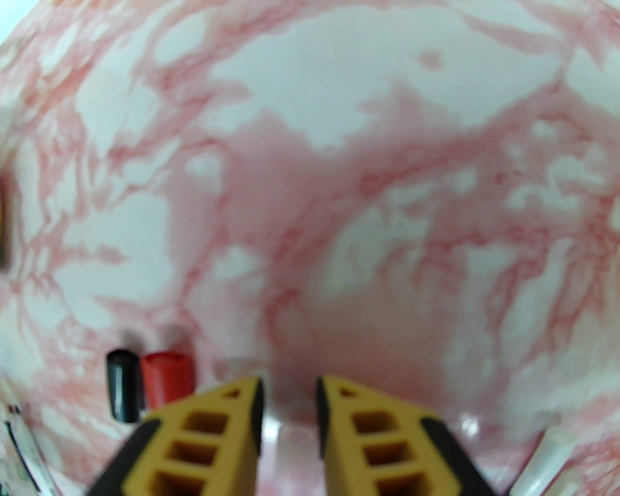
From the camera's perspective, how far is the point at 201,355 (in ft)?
0.350

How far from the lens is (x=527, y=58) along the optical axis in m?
0.077

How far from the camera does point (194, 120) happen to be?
111 mm

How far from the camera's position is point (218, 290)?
0.105 metres

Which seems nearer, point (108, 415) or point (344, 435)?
point (344, 435)

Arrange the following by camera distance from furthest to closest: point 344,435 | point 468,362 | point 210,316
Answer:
point 210,316 → point 468,362 → point 344,435

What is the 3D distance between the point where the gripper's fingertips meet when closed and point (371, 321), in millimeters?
32

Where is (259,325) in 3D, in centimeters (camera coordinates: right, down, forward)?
(-1.0, 2.9, 10.1)

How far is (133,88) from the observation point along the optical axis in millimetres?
123

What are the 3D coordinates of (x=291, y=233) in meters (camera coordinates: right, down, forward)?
(0.000, 0.000, 0.099)

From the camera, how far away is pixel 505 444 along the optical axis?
7.3 centimetres

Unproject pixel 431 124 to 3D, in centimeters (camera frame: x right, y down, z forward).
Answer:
(4.3, -3.3, 8.8)

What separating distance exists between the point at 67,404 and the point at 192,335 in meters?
0.123

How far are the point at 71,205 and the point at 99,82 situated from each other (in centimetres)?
6.6

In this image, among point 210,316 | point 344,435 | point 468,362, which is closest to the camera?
point 344,435

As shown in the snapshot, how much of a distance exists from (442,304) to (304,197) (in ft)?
0.173

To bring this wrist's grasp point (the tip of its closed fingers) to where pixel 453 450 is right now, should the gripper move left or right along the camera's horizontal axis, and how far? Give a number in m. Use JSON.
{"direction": "right", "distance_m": 0.030}

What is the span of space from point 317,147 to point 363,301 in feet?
0.159

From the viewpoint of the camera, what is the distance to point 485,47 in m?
0.082

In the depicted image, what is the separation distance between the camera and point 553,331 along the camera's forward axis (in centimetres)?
7.3

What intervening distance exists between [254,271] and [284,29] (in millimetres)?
89

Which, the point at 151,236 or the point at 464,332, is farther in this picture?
the point at 151,236

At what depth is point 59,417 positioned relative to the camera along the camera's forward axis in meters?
0.139

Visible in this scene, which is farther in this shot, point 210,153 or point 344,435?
point 210,153

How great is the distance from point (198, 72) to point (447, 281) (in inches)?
4.57

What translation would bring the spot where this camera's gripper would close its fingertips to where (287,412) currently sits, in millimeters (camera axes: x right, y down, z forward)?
(-3, 12, 7)

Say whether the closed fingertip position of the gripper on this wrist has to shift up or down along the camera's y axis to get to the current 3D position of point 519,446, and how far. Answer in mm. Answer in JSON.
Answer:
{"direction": "down", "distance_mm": 29}
